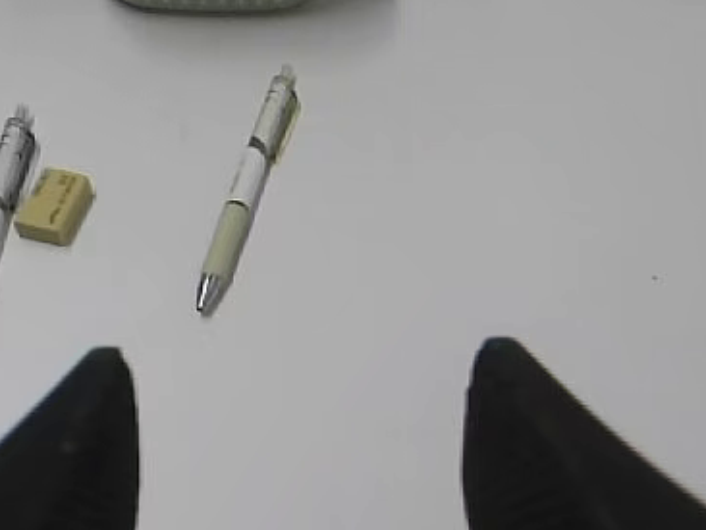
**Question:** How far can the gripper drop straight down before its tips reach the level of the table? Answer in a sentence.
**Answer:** The tips are 22.2 cm up.

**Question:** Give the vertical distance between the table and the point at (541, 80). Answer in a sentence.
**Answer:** It's 0.0 cm up.

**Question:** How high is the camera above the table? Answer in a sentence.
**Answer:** The camera is at 33.5 cm.

